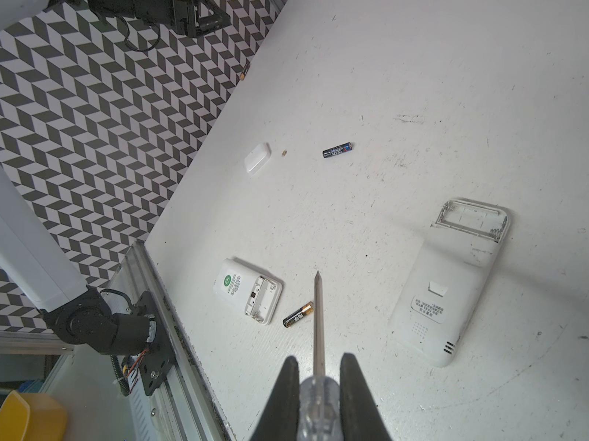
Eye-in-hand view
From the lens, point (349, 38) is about 0.43 m away.
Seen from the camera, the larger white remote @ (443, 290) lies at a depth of 0.19 m.
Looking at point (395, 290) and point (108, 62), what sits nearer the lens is point (395, 290).
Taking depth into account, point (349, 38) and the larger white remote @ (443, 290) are 0.42 m apart.
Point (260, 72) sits 0.61 m from the camera.
